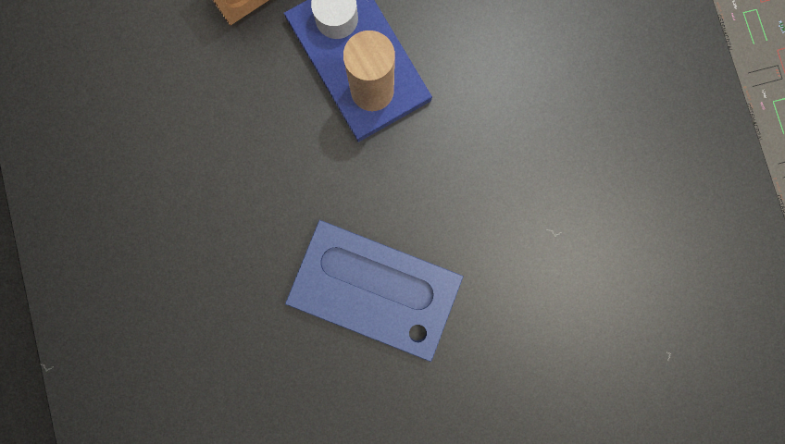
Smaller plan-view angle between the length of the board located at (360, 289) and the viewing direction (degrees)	73
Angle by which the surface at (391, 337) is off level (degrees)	0
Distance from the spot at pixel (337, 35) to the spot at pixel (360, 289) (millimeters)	169
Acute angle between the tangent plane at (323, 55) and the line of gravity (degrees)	90
